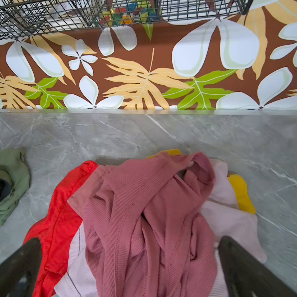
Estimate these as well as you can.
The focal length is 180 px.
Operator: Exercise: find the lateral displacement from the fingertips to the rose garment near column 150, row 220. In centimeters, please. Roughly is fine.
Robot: 3 cm to the right
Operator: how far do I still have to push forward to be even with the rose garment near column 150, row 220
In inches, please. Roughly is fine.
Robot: 4 in
